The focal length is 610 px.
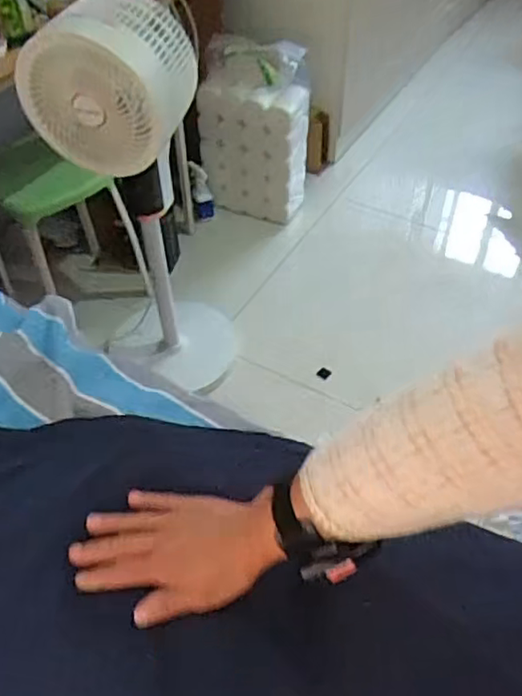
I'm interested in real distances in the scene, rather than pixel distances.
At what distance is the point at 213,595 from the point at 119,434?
0.197 meters

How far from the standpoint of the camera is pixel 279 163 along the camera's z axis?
1880 mm

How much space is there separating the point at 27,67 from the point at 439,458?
864mm

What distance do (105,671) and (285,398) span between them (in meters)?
1.107

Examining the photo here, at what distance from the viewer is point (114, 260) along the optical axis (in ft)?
5.883

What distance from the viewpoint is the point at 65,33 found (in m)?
0.904

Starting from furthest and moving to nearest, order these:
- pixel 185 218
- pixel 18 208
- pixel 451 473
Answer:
pixel 185 218, pixel 18 208, pixel 451 473

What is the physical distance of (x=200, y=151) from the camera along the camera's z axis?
72.42 inches

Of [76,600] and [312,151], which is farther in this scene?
[312,151]

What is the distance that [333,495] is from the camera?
446 millimetres

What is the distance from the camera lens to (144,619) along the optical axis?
505 mm

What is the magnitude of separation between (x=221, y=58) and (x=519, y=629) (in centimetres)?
160.4

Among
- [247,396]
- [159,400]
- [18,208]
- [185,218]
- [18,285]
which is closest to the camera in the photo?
[159,400]

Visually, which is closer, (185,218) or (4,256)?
(4,256)

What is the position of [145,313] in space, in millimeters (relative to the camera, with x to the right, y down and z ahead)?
(-301, -92, 1620)

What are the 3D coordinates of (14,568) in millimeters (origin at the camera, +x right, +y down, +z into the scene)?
(-215, 193, 548)

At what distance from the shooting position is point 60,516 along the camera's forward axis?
1.907 feet

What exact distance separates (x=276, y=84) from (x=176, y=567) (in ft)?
5.000

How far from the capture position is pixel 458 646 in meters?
0.510

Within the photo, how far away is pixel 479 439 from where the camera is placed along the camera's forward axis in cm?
37.4

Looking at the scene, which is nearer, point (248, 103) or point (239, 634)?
point (239, 634)

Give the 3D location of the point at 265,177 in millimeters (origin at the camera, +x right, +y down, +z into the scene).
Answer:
(14, -531, 1902)

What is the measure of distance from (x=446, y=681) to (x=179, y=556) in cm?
24.3
